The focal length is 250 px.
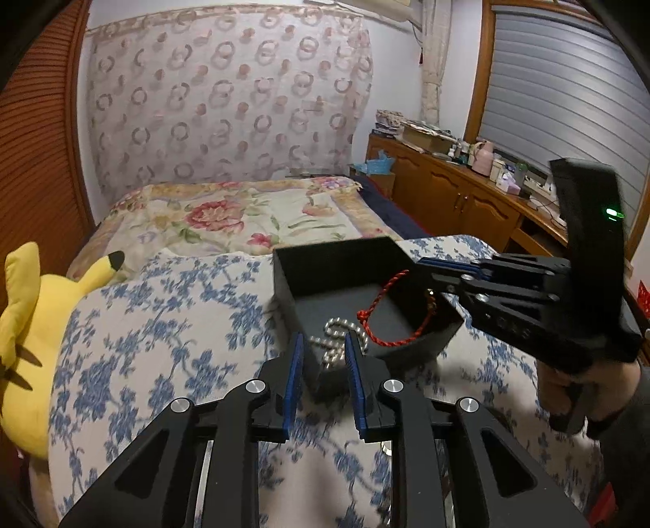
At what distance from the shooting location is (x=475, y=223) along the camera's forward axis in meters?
1.256

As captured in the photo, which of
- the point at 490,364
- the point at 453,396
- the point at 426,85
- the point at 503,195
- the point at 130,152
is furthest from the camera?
the point at 426,85

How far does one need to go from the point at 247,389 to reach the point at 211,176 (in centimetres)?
205.4

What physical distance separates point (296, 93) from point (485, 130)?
149.9 cm

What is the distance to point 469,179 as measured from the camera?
1.227m

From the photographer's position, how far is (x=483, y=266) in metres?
0.168

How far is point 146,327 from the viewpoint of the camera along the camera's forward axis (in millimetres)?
199

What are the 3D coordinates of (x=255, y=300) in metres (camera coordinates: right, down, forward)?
(-0.071, 0.025, 0.249)

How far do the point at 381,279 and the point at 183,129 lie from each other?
191.4 cm

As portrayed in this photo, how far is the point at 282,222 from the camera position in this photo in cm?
95.9

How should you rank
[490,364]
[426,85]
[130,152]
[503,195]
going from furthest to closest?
[426,85], [130,152], [503,195], [490,364]

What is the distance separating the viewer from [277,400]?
74 mm

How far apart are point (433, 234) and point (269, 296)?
1593 millimetres

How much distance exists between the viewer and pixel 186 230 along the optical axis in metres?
0.832

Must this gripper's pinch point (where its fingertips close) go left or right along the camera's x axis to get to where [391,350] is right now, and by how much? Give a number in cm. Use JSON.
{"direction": "right", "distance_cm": 4.3}

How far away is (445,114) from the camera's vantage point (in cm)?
160.8

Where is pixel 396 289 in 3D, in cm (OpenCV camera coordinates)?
(7.7, 1.4, 26.1)

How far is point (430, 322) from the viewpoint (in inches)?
8.54

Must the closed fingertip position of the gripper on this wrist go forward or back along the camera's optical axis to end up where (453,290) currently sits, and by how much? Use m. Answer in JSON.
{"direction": "forward", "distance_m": 0.024}

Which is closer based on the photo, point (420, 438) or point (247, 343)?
point (420, 438)

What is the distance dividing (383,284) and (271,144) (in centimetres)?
189.4

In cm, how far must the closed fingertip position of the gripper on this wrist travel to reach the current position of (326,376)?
2.8

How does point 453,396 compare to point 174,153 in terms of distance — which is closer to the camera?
point 453,396

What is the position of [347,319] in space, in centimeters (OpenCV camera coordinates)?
(2.3, 4.3, 24.3)

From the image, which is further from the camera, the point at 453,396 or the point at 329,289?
the point at 329,289

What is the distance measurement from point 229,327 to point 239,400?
16.2 centimetres

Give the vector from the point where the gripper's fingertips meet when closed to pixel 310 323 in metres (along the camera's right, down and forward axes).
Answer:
(-0.013, 0.010, 0.105)
